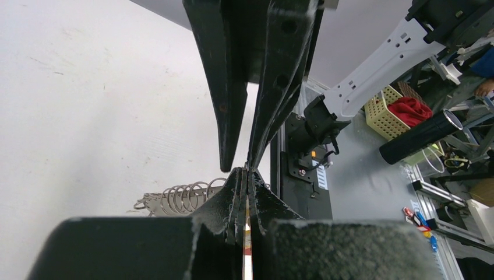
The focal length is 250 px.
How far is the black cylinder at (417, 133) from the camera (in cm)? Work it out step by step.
Real span ≈ 6.5 cm
Edge pixels: (414, 126), (425, 147)
Span in pixels = √((425 - 414)² + (147 - 126)²) = 24 px
Distance = focal length · real span / span in pixels = 250 · 6.5 / 24 = 67.7 cm
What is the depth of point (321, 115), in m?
0.517
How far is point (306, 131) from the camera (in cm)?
57.0
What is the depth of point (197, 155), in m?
0.464
